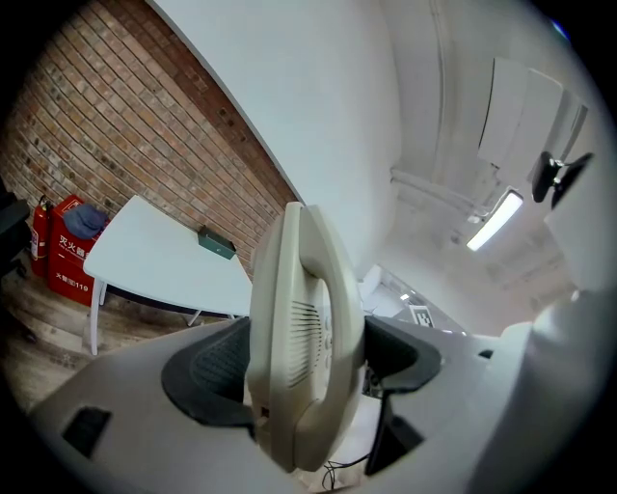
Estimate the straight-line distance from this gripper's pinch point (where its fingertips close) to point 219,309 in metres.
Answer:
0.605

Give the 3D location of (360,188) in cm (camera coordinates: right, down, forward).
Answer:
(57.8, -66.5, 151.4)

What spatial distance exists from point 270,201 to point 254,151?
378 millimetres

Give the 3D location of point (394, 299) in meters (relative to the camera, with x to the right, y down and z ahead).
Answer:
(3.558, 2.124, 5.314)

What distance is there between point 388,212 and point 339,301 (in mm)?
2992

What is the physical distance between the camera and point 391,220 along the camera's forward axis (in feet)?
9.834

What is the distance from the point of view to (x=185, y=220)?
0.737m

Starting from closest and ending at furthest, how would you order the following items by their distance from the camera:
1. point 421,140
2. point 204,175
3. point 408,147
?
point 204,175 → point 421,140 → point 408,147

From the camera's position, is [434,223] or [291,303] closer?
[291,303]

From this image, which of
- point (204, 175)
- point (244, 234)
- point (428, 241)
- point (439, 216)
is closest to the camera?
point (204, 175)

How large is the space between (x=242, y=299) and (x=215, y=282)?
6.76 inches

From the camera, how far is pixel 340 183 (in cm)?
126.7

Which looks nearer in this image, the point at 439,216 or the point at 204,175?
the point at 204,175

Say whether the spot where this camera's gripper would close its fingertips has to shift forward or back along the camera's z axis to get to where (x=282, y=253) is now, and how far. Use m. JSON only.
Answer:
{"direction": "back", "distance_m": 0.027}

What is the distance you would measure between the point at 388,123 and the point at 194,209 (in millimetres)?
2039

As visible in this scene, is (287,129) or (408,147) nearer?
(287,129)

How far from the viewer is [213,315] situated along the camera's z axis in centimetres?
124.2

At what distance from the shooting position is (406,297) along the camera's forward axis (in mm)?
5132

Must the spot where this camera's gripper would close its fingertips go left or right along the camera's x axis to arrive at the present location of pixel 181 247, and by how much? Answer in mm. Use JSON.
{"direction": "left", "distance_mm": 644}

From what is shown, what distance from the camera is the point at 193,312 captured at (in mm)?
1000

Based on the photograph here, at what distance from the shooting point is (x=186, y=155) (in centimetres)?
56.7

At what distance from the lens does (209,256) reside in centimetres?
77.1

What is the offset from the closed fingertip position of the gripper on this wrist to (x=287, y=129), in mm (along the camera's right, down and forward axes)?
(-127, -745, 602)

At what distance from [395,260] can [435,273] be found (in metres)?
0.987

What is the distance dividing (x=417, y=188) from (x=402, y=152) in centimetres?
58.5

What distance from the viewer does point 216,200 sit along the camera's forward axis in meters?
0.812

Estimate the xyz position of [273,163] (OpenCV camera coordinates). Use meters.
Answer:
(-0.244, -0.592, 0.924)
